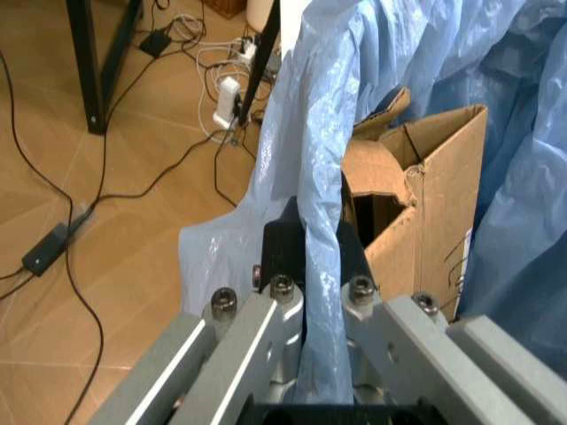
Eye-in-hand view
Along the depth axis, the surface at (64, 27) lies beyond the surface at (107, 358) by two feet.
Weighing the surface at (188, 106) against the surface at (44, 208) for camera distance, the nearer is the surface at (44, 208).
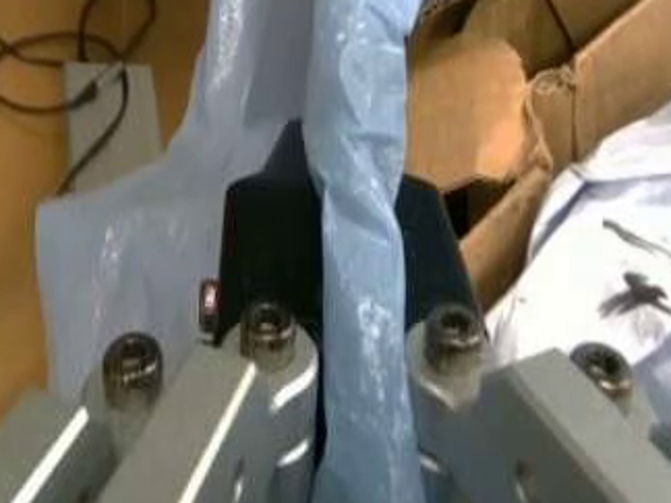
Weighing the surface at (25, 313) against the surface at (133, 44) for camera distance, the nearer is the surface at (25, 313).
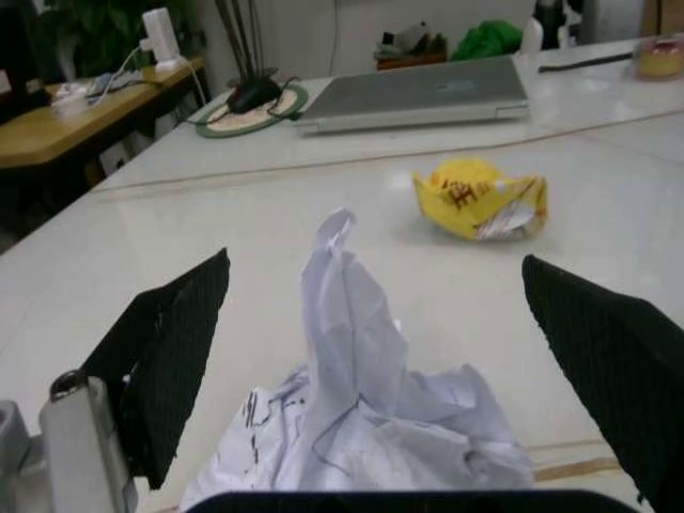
Weighing the surface at (404, 77) against the surface at (319, 291) for camera distance, the nearer is the surface at (319, 291).
